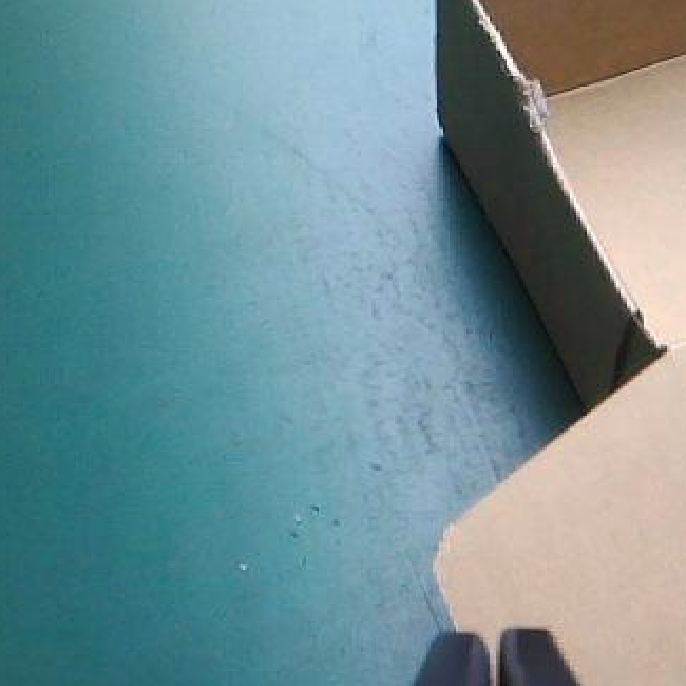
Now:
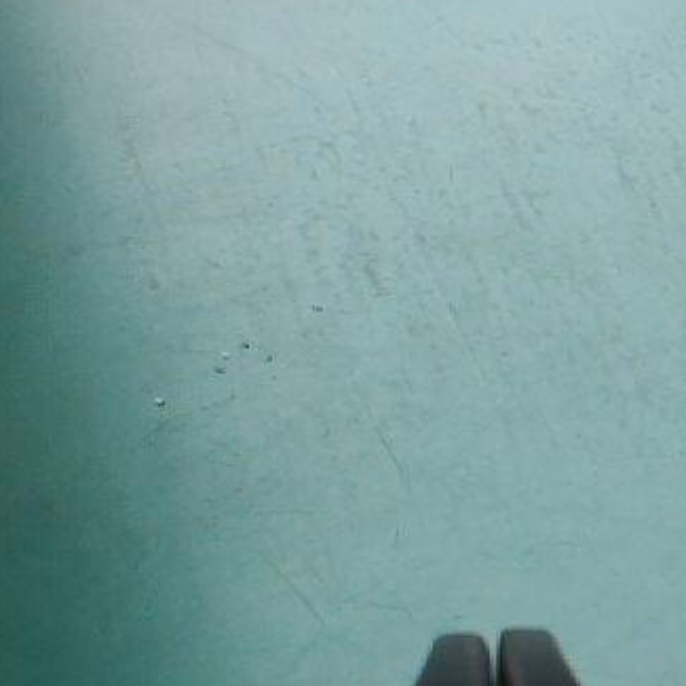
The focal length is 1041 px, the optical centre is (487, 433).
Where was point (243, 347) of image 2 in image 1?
[313, 509]
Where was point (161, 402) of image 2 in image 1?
[245, 568]
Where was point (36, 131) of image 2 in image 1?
[127, 266]
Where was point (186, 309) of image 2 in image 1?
[264, 468]
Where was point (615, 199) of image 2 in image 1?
hidden
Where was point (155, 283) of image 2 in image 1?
[236, 440]
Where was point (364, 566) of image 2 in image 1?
out of view
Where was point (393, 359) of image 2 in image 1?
[441, 524]
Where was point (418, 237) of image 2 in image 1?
[468, 385]
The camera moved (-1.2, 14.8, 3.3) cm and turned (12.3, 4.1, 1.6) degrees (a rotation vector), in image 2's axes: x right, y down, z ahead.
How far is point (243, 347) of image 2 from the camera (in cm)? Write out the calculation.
Match in image 1: (313, 509)
Lens distortion: small
With the camera's turn undone = (313, 509) rotated by (-12.3, -4.1, -1.6) degrees = (232, 750)
Shift in y = 750 - 347 = 403 px
Pixels from centre = 750 - 433 = 317 px
Depth = (focal length * move down - pixels from centre * move ahead) / shift = (1041 * 14.8 - 317 * 3.3) / 403 = (15406.8 - 1046.1) / 403 = 14360.7 / 403 = 35.6 cm
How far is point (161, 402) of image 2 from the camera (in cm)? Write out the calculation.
Match in image 1: (245, 568)
Lens distortion: small
With the camera's turn undone = (245, 568) rotated by (-12.3, -4.1, -1.6) degrees = (157, 819)
Shift in y = 819 - 402 = 417 px
Pixels from centre = 819 - 433 = 386 px
Depth = (focal length * move down - pixels from centre * move ahead) / shift = (1041 * 14.8 - 386 * 3.3) / 417 = (15406.8 - 1273.8) / 417 = 14133 / 417 = 33.9 cm
